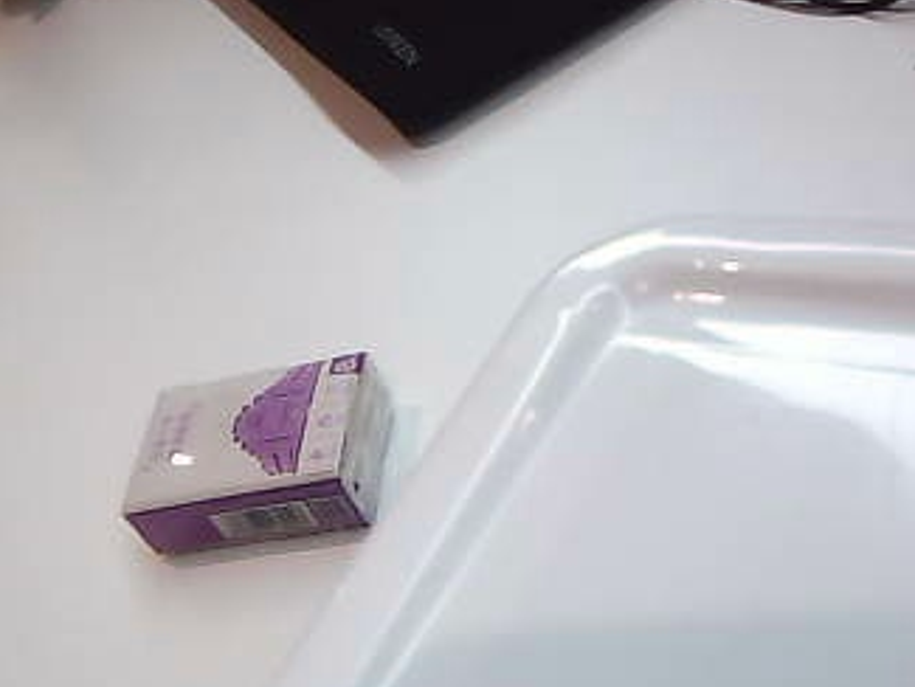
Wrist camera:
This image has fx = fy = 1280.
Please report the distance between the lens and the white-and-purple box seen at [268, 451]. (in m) approximately 0.380 metres
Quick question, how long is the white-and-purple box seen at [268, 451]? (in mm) approximately 81 millimetres
